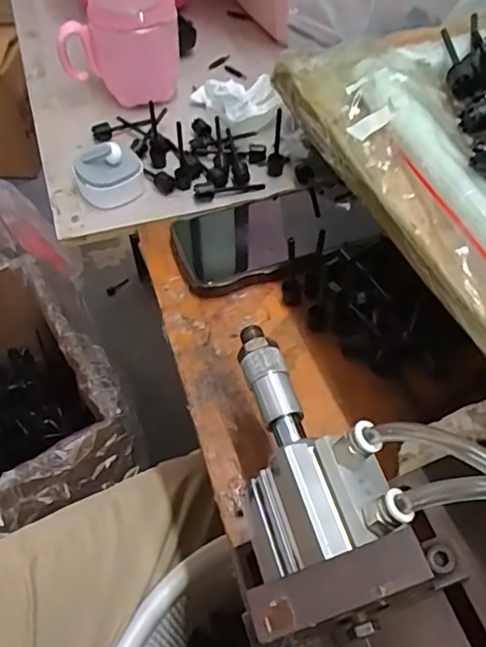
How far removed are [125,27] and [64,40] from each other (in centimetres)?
6.2

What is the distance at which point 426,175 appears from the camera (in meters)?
0.272

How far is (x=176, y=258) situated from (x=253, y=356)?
0.160 metres

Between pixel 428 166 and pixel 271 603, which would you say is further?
pixel 428 166

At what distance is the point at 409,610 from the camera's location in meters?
0.259

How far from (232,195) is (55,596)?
358mm

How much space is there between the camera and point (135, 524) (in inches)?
19.26

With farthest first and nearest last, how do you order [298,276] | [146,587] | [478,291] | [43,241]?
[43,241]
[146,587]
[298,276]
[478,291]

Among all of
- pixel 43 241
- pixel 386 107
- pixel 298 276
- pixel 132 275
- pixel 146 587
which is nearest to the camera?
pixel 386 107

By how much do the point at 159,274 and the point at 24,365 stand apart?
574mm

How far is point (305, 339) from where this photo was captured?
15.69 inches

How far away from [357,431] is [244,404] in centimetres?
13.5

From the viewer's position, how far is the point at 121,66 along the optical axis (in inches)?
20.82

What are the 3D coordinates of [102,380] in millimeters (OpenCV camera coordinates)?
(-171, 70, 679)

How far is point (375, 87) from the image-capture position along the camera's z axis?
12.31 inches

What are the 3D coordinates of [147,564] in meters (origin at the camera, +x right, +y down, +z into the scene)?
(-0.080, 0.203, 0.469)

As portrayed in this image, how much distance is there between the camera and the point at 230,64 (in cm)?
60.3

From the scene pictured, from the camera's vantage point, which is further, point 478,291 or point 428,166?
point 428,166

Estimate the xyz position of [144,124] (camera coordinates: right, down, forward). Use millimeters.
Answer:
(-94, -189, 533)

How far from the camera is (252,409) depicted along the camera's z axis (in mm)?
362

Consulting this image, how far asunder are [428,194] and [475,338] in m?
0.078

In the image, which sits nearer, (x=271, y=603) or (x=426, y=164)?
(x=271, y=603)

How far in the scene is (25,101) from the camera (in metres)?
1.301
